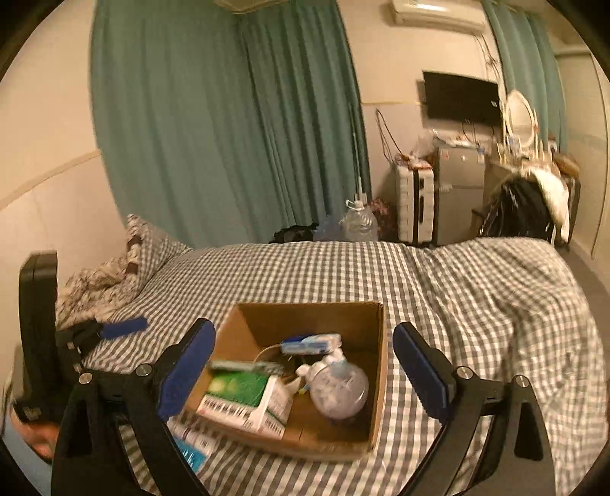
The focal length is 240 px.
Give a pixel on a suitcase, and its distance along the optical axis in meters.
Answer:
(414, 202), 1.493 meters

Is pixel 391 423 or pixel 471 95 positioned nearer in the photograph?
pixel 391 423

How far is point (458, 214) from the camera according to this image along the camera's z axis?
1445mm

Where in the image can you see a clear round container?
[337,389]

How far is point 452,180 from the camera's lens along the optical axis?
53.29 inches

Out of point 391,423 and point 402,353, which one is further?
point 391,423

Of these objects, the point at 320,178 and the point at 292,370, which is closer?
the point at 292,370

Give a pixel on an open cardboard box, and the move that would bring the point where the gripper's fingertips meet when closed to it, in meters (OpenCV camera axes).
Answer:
(381,343), offset (0.082, 0.058, 0.103)

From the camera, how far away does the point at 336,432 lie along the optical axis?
0.752 ft

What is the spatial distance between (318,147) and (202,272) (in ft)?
5.512

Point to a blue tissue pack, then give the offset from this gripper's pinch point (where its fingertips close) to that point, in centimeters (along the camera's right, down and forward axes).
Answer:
[311,343], offset (0.7, 7.6, 16.0)

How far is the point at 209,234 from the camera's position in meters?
1.295

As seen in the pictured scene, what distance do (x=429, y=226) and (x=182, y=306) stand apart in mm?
1635

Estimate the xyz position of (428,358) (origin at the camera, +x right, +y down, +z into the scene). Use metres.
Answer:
(0.049, 0.040, 0.078)

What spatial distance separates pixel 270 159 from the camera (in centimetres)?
200.4

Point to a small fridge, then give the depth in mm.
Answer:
[459,191], 1369 mm

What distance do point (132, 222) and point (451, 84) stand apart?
2.184 metres

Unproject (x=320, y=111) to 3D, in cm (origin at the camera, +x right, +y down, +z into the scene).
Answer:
(13.3, -122.5, 172.3)

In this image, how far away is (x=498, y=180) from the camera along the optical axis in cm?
125.2

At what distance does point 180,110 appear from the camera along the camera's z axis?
0.974 metres

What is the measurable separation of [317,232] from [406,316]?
4.983 ft

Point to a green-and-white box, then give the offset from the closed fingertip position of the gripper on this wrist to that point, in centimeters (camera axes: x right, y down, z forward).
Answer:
(240, 393), offset (-7.5, 12.1, 10.3)

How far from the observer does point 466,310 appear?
13.08 inches
